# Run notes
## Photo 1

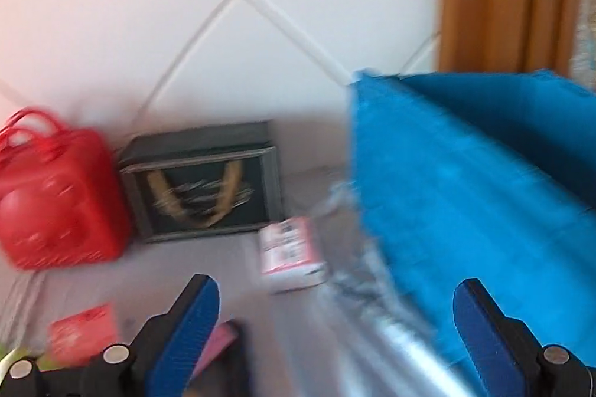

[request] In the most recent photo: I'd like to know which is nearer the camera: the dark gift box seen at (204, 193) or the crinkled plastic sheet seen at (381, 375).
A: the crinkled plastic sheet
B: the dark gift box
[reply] A
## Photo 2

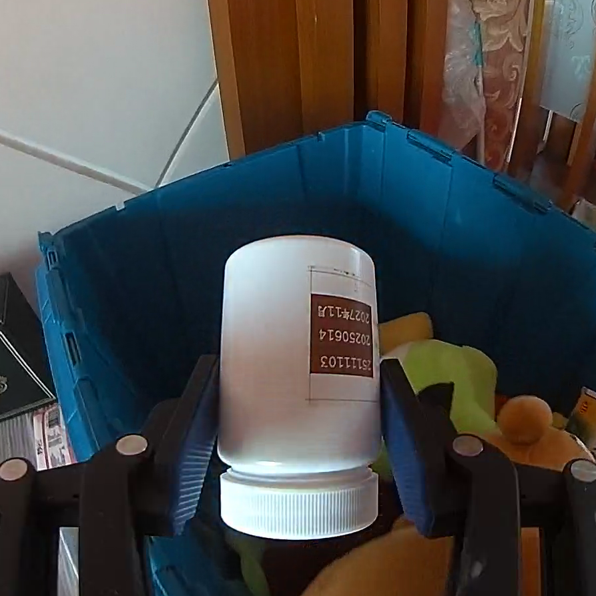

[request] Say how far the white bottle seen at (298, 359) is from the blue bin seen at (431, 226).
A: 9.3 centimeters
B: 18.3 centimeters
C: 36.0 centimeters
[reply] C
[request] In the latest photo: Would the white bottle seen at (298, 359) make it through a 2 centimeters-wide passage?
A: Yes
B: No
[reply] B
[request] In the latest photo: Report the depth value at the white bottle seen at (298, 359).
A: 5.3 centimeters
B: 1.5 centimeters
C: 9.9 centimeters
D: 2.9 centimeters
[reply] C
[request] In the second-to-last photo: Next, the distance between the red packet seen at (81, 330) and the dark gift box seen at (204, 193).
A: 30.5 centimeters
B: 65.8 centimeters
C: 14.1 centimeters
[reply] A
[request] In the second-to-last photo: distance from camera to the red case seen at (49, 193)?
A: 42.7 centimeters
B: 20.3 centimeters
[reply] A
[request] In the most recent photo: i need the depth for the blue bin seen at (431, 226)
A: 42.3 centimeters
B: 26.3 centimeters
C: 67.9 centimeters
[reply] A
